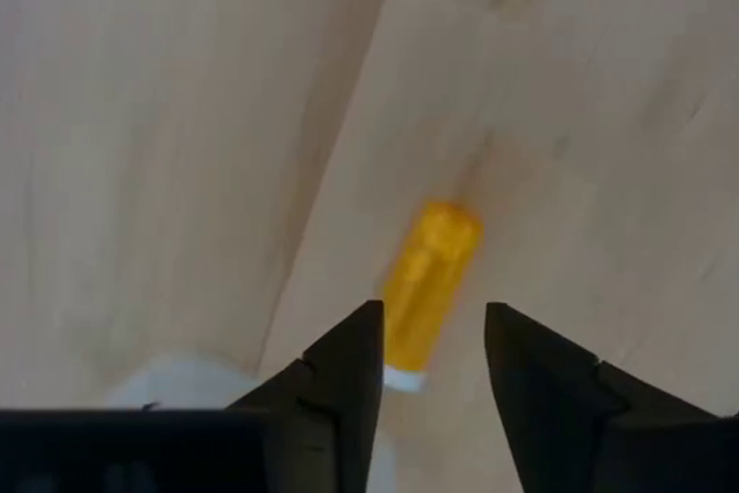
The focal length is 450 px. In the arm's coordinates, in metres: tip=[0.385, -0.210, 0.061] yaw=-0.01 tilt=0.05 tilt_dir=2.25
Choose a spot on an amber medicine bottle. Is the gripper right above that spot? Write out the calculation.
Amber medicine bottle: at (430, 275)
Where the gripper would land: (431, 248)
Offset right in the picture ≈ -0.001 m
Offset up in the picture ≈ -0.011 m
Picture right, in the arm's axes = (cos(yaw), sin(yaw)) = (cos(-0.01), sin(-0.01)) = (1.000, -0.010)
Picture up, in the arm's axes = (-sin(yaw), cos(yaw)) = (0.010, 1.000)
Move = offset right × picture right + offset up × picture up = -0.001 × (1.000, -0.010) + (-0.011) × (0.010, 1.000) = (-0.001, -0.011) m
Target = tip + move = (0.385, -0.210) + (-0.001, -0.011) = (0.384, -0.221) m
Length of the move = √((-0.001)² + (-0.011)²) = 0.011 m
Lined up (within 0.02 m)? 0.011 < 0.02, so yes
